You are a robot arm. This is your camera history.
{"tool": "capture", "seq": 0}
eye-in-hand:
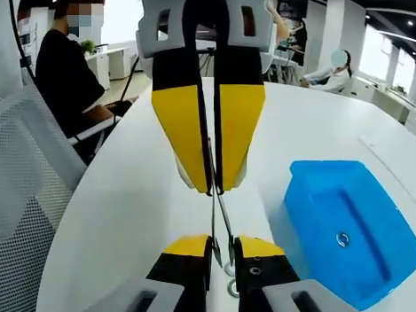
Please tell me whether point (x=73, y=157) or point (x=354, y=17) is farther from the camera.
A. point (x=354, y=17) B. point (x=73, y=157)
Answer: A.
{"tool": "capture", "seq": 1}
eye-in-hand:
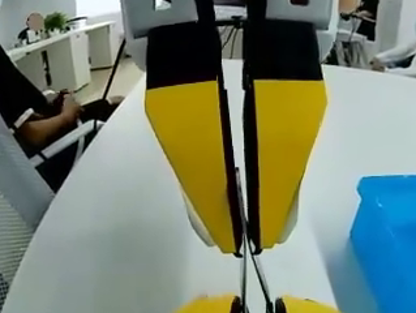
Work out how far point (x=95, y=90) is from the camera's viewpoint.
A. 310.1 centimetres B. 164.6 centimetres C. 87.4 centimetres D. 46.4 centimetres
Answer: A.
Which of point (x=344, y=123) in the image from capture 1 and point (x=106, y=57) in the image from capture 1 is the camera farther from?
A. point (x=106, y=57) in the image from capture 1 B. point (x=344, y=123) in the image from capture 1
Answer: A.
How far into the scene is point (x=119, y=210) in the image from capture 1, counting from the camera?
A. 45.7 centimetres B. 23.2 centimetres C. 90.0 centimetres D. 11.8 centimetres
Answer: B.
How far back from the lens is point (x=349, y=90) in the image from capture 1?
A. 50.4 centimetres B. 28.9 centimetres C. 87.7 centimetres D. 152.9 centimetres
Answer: A.
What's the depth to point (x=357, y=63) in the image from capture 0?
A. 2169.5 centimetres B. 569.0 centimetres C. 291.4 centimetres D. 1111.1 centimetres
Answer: C.
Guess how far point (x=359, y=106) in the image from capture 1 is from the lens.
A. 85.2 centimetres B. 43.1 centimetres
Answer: B.
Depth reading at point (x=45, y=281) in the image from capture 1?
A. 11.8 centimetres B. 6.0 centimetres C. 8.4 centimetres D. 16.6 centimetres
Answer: D.
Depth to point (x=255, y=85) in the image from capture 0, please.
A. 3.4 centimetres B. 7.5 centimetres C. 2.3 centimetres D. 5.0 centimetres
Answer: B.
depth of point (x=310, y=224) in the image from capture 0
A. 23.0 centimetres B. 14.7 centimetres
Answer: B.
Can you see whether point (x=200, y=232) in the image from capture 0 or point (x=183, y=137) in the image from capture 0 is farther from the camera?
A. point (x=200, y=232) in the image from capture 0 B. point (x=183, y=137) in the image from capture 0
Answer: A.
